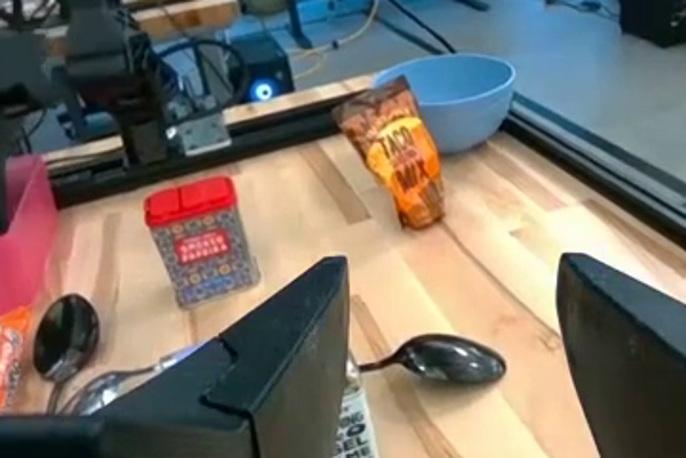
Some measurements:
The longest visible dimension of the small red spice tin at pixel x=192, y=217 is 86 mm.
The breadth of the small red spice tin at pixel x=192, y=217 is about 61 mm.
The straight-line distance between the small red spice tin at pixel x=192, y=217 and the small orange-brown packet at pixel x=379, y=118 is 166 mm.
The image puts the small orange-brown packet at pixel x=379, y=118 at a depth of 509 mm.
